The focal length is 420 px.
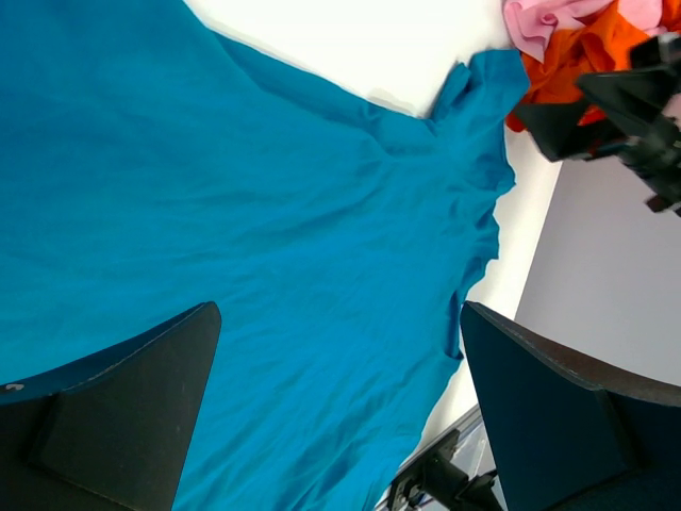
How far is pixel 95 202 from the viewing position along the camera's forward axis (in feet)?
0.66

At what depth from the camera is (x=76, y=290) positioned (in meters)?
0.21

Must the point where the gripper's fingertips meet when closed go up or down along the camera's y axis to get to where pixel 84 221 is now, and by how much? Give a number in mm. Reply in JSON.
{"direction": "up", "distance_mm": 37}

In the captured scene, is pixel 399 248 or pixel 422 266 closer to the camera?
pixel 399 248

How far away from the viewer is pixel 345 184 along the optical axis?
327 millimetres

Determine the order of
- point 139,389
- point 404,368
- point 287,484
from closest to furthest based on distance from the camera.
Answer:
point 139,389
point 287,484
point 404,368

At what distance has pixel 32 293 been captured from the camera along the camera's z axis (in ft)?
0.64

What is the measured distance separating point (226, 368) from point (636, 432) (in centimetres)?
27.3

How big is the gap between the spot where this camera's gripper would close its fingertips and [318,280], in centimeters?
19.4

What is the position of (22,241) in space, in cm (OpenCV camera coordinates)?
(-14.4, -1.0, 18.5)

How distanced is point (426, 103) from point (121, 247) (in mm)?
291

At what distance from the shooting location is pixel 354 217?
0.35m

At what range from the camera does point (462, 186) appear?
464mm

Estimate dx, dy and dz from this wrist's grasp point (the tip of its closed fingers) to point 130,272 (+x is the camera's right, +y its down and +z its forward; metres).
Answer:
(-0.113, -0.012, 0.075)

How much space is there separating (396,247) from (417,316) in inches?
4.51

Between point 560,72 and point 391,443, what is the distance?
0.52m

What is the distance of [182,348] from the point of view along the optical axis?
117 mm

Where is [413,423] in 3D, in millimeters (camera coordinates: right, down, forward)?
(97, 223, 578)

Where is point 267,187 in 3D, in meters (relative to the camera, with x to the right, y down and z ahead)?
(-0.050, -0.049, 0.274)

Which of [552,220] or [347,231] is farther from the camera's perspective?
[552,220]

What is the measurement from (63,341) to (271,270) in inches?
5.19

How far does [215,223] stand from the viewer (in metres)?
0.25

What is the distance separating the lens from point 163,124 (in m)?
0.21

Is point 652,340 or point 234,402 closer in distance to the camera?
point 234,402

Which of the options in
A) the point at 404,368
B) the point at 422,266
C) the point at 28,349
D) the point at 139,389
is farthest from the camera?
the point at 404,368

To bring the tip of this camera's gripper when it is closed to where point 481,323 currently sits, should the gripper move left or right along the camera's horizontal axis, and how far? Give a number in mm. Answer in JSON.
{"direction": "right", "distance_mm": 44}

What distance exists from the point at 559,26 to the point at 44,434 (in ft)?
2.01
